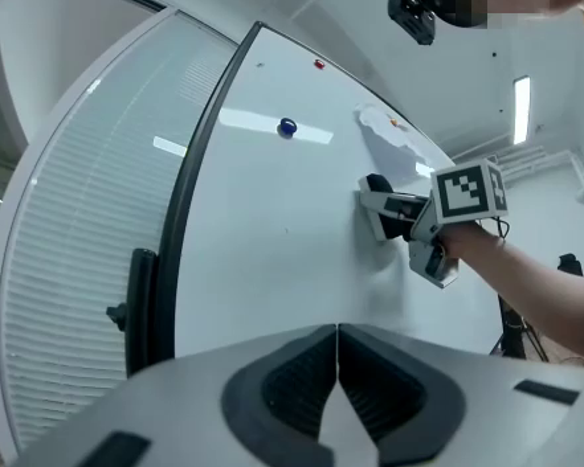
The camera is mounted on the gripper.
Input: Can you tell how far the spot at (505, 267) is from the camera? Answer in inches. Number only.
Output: 6.6
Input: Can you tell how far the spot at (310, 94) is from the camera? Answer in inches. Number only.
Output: 14.3
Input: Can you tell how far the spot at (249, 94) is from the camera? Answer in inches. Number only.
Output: 11.2
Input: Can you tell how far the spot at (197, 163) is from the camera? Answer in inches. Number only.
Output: 8.4
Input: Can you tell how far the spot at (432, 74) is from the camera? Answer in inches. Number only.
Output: 81.8
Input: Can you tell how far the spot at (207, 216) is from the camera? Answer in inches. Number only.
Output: 7.9
